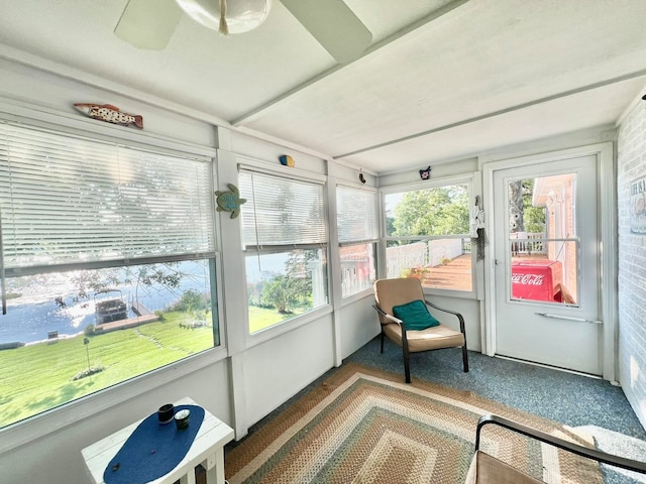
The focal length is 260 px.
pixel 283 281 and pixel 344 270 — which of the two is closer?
pixel 283 281

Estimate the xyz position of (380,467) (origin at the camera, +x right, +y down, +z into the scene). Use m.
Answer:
(0.35, 1.40, 1.60)

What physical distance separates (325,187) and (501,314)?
243cm

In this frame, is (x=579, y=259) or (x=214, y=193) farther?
(x=579, y=259)

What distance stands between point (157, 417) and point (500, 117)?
300 centimetres

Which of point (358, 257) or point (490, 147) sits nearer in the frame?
point (490, 147)

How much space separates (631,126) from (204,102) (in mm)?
3025

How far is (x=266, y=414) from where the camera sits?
2.12 meters

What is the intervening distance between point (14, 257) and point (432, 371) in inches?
124

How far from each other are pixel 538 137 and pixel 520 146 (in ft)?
0.57

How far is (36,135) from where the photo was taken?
1202 mm

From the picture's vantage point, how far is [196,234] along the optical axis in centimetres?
175

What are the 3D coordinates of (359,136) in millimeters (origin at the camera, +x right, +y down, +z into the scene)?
(327, -937, 2295)

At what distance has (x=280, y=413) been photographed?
2.12 meters

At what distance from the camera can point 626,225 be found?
2010 millimetres

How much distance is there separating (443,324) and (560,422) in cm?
142

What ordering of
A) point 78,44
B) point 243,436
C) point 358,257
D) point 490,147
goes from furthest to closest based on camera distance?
1. point 358,257
2. point 490,147
3. point 243,436
4. point 78,44

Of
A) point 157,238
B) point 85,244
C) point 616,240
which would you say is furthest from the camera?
point 616,240

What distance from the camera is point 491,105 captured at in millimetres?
1797

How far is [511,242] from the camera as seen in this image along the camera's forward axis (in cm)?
283

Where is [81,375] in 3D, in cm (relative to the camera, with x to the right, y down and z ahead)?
(-123, 68, 132)

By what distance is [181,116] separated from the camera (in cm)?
170

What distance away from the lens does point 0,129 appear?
1117 mm
